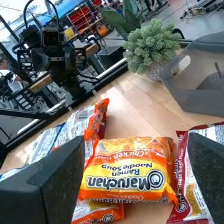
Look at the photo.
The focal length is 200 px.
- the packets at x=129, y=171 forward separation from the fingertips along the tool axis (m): 0.120
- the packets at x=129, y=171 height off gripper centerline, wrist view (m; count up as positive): -0.107
